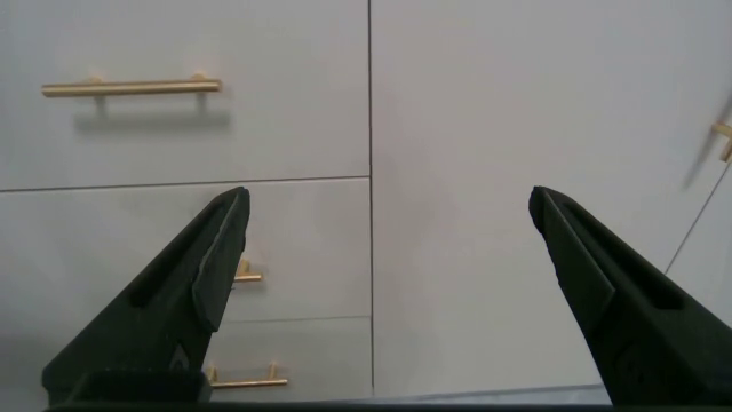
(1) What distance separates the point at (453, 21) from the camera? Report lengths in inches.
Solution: Close to 12.0 inches.
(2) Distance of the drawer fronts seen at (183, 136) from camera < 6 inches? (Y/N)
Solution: N.
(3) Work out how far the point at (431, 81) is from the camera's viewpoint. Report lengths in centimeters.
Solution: Looks like 33.3 centimeters.
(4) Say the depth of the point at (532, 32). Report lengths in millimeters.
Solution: Around 314 millimeters.
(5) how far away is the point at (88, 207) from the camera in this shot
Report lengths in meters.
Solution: The camera is 0.385 meters from the point at (88, 207).
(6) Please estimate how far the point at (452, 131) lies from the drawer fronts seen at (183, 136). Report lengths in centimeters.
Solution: Somewhere around 25.5 centimeters.
